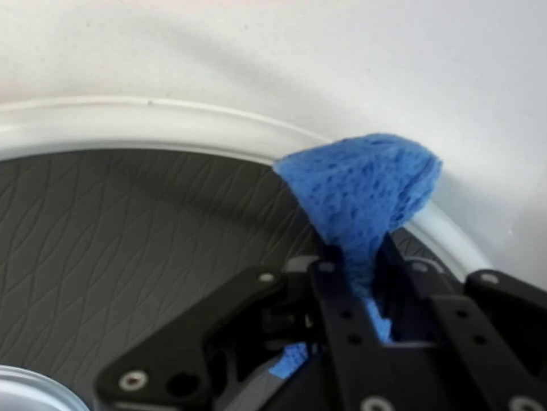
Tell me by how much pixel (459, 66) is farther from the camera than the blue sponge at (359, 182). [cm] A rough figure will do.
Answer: Approximately 7 centimetres.
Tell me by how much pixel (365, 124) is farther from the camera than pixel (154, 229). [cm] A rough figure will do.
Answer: Approximately 3 centimetres.
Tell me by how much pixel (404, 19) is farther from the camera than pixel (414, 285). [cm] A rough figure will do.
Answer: Approximately 7 centimetres.
